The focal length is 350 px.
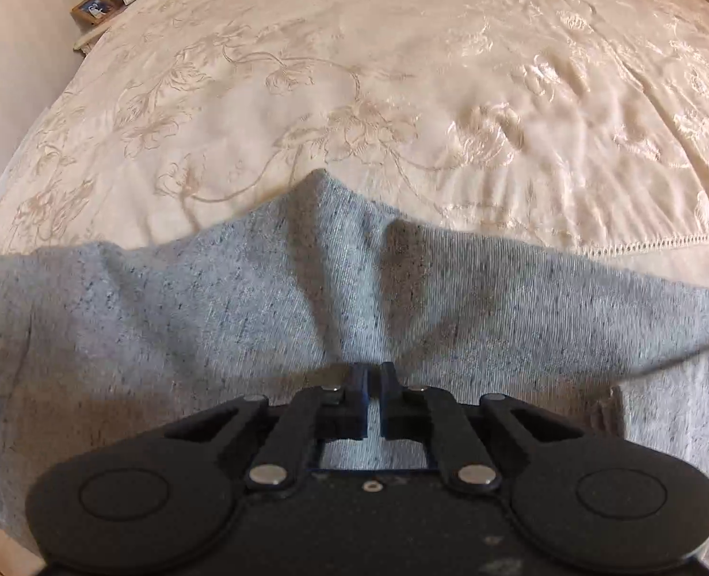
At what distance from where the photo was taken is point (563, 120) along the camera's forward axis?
0.215 meters

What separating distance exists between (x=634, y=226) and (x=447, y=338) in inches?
6.39

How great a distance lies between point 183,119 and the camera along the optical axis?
0.268 metres

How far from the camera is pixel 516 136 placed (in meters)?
0.213

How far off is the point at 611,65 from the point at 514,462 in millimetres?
405

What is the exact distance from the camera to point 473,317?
5.62 inches

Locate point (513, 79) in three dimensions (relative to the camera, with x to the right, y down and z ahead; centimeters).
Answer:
(13.0, -17.5, 23.7)

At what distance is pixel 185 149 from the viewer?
0.250m

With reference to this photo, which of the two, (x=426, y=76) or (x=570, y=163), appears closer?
(x=570, y=163)

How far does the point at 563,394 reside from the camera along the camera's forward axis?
0.130 m

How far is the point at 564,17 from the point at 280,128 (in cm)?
38.8

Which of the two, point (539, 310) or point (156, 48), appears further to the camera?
point (156, 48)

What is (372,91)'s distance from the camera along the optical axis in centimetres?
24.5

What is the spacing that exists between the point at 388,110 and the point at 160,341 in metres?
0.212

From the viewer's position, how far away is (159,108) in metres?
0.288

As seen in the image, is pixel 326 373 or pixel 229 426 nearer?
pixel 229 426

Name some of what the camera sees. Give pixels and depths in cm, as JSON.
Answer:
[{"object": "bedspread", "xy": [364, 68], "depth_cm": 25.9}, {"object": "pants", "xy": [220, 306], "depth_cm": 16.5}]

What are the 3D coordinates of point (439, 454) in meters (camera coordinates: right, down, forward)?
(0.017, 0.033, 0.064)
